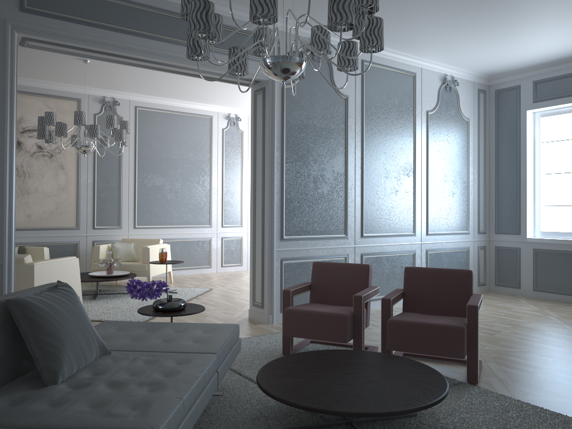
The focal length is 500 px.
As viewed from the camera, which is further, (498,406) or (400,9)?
(400,9)

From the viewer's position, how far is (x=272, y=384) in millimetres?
2191

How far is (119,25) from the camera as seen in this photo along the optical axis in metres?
3.68

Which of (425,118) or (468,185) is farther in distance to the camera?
(468,185)

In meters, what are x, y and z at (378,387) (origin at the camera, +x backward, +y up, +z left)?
(-2.16, -0.79, -0.40)

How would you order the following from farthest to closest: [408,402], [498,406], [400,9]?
[400,9]
[498,406]
[408,402]

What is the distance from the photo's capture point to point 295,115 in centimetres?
461

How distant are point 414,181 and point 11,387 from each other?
181 inches

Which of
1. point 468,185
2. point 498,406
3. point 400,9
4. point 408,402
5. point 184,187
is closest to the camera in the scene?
point 408,402

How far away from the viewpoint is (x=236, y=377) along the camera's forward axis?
2.96 m

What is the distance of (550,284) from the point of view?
576 cm

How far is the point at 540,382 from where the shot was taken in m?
2.93

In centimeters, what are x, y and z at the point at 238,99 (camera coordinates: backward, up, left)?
(-769, 165, 73)

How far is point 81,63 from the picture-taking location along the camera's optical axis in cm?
584

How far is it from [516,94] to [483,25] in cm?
185

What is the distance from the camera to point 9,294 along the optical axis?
6.28 feet

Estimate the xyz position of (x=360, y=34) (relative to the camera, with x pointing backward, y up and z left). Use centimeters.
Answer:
(-226, 78, -34)

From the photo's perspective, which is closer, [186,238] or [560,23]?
[560,23]

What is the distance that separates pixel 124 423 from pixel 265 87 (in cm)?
351

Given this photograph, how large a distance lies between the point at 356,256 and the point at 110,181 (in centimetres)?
401

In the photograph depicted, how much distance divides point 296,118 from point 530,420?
3104 millimetres

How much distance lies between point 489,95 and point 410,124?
5.26ft

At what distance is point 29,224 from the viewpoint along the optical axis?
6.59m
